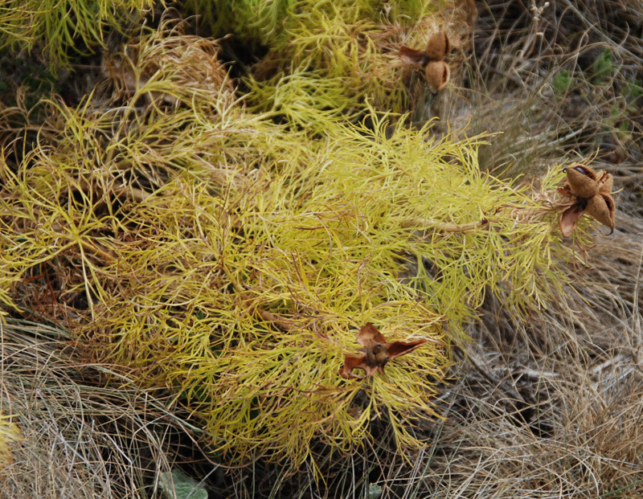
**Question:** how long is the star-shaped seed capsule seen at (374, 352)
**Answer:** 5.2 centimetres

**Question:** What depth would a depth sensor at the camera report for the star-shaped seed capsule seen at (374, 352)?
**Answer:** 59.9 centimetres

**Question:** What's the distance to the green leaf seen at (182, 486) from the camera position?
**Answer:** 71.6 centimetres

